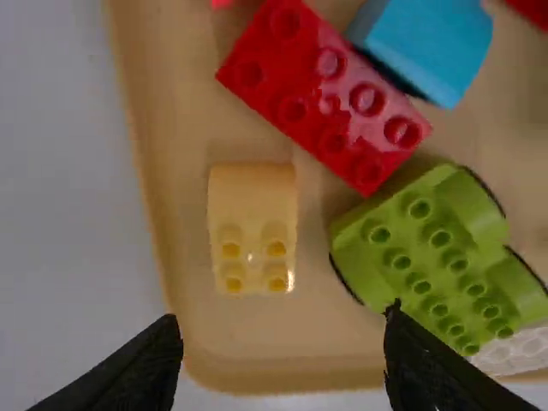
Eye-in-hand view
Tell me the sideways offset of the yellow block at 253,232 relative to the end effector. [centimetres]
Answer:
Close to 1.1 centimetres to the left.
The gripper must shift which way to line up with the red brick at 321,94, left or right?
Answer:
It's right for the red brick at 321,94.
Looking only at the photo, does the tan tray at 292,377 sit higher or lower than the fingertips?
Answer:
The tan tray at 292,377 is lower in the photo.
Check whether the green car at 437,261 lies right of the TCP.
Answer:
Yes.
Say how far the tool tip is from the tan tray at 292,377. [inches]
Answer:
Something like 4.3 inches.
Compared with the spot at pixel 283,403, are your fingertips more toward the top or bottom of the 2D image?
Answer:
The fingertips are nearer the top of the 2D image than the spot at pixel 283,403.
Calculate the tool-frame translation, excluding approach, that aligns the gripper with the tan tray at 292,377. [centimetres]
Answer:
To center the tan tray at 292,377 on the tool axis, the gripper moves 0.6 centimetres to the right and 9.3 centimetres down.
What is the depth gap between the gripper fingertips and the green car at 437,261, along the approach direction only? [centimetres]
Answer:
3.8 centimetres more.
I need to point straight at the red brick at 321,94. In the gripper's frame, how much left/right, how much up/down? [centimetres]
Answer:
Go 1.2 centimetres to the right and 5.9 centimetres up.
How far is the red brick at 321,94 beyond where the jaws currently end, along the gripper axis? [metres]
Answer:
The red brick at 321,94 is 0.037 metres ahead.
